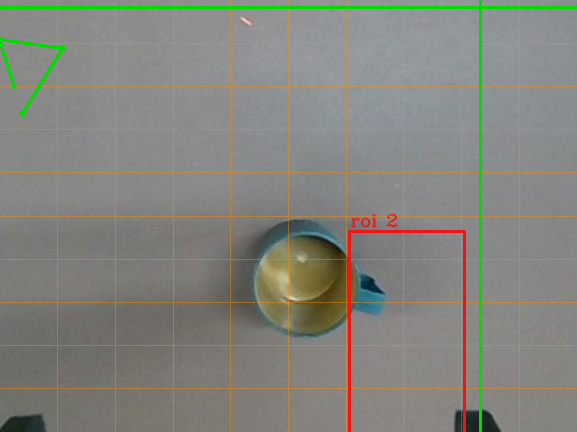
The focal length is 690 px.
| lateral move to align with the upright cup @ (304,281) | Right 21 mm. |
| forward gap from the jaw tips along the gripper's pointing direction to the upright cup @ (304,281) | 441 mm. |
